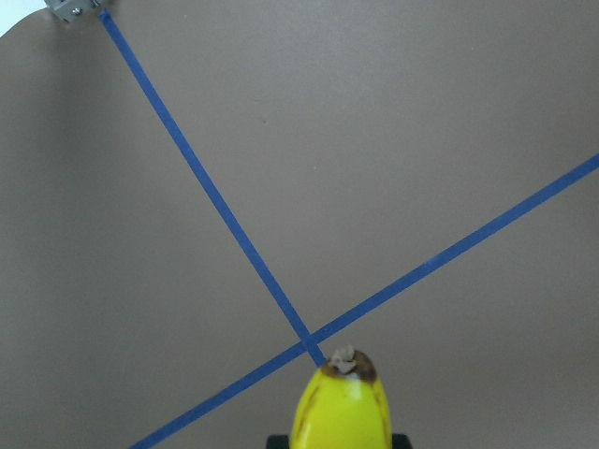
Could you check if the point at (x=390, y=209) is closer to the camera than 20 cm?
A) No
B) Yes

A

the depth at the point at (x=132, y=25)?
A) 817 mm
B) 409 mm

B

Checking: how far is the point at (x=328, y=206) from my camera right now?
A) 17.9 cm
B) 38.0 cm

B

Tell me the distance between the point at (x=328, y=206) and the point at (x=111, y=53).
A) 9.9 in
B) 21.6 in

A

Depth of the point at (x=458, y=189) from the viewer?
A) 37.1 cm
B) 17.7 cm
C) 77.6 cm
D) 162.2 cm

A

